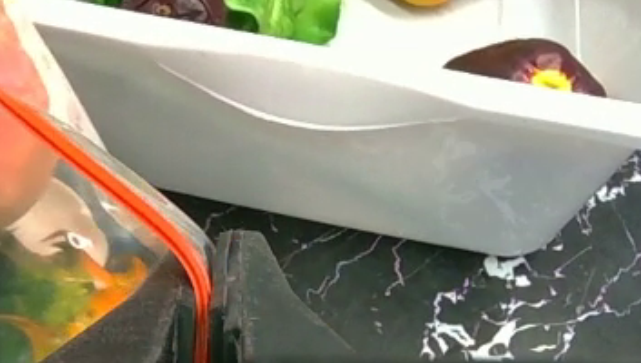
- distance camera the zipper at (69, 142)
Give it in m.
- 0.139 metres
- Need depth of the spot at (95, 218) from the camera. Give it in m.
- 0.151 metres
- Checking: how far is the spot at (631, 118) from my camera right now in m?
- 0.280 metres
- Could you estimate how far the spot at (360, 151) is from the camera in m?
- 0.326 metres
- For my depth test, please say which of the spot at (35, 77) and the spot at (438, 2) is the farther object.
- The spot at (438, 2)
